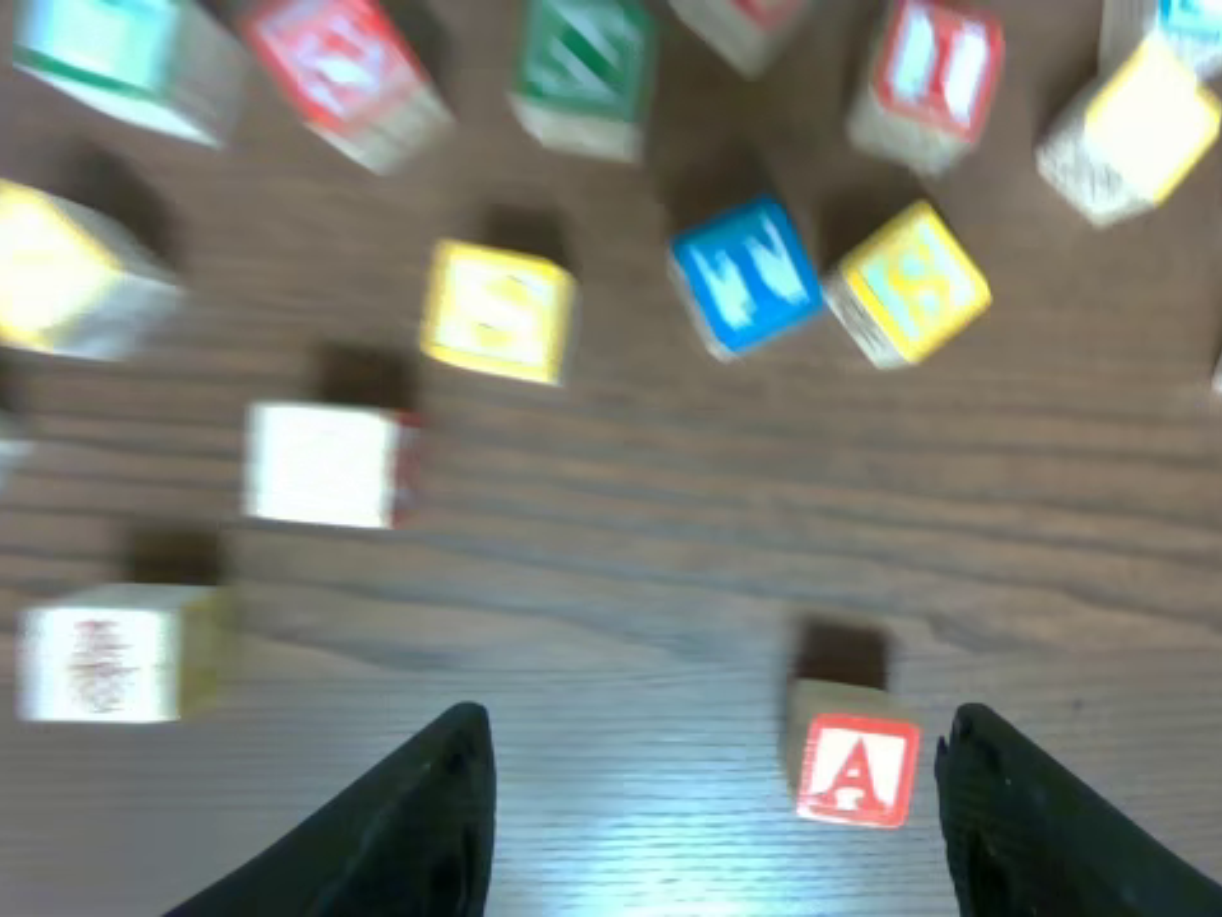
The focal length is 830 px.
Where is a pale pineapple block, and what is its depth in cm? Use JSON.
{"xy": [126, 640], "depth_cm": 20.4}
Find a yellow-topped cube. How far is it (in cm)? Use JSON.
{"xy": [497, 291], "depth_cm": 20.8}
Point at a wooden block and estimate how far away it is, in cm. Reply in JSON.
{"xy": [905, 291], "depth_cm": 21.6}
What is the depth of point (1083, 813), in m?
0.067
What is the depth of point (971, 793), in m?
0.084
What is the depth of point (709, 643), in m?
0.248
